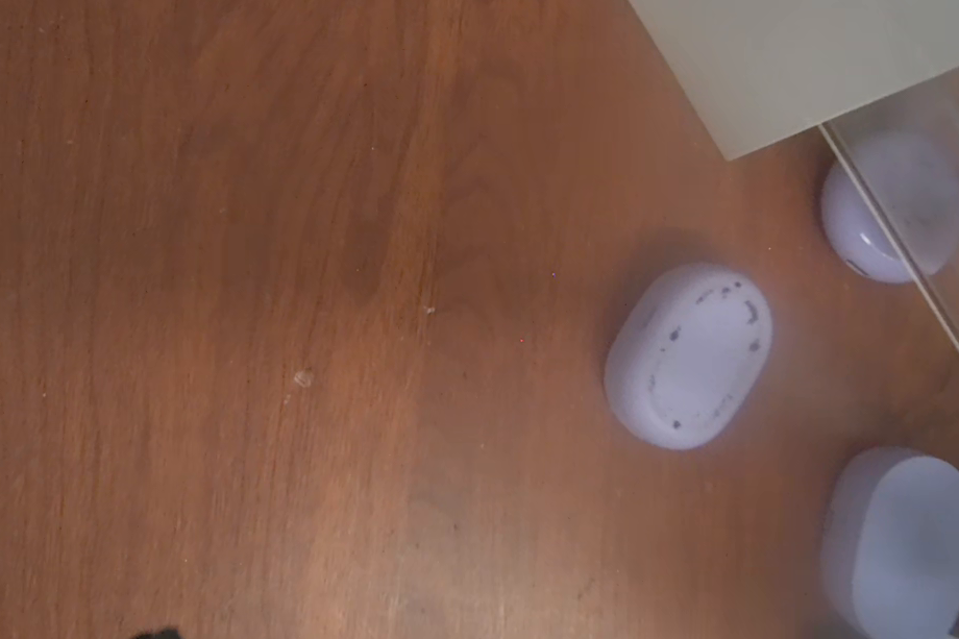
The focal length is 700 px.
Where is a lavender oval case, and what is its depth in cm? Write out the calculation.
Location: (689, 352)
Edges: (640, 438), (736, 273)
Size in pixels = sqrt((736 - 640)**2 + (438 - 273)**2) = 191 px
True size ~ 5.6 cm
Depth = focal length * true size / size in pixels = 700 * 5.6 / 191 = 20.5 cm
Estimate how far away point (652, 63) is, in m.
0.245
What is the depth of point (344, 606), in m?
0.224
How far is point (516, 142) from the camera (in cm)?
23.8
